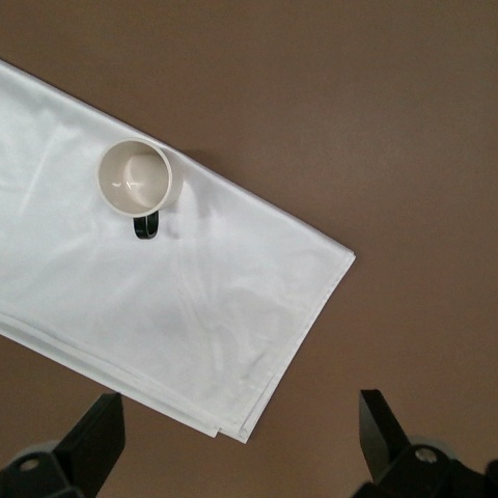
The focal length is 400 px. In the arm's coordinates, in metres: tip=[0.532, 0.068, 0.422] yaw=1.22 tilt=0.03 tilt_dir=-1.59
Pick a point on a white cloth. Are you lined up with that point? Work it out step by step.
White cloth: at (191, 319)
Spot straight below the gripper: (266, 256)
Gap right in the picture: about -0.111 m
Gap up in the picture: about -0.092 m
Picture right, in the arm's axes = (cos(yaw), sin(yaw)) = (cos(1.22), sin(1.22)) = (0.344, 0.939)
Picture up, in the arm's axes = (-sin(yaw), cos(yaw)) = (-0.939, 0.344)
Move = gap right * picture right + gap up * picture up = -0.111 * (0.344, 0.939) + (-0.092) * (-0.939, 0.344) = (0.048, -0.136) m
New position = tip + move = (0.532, 0.068) + (0.048, -0.136) = (0.580, -0.068) m
Distance to move = sqrt(0.048^2 + (-0.136)^2) = 0.144 m
Lined up (within 0.02 m)? 0.144 >= 0.02, so no
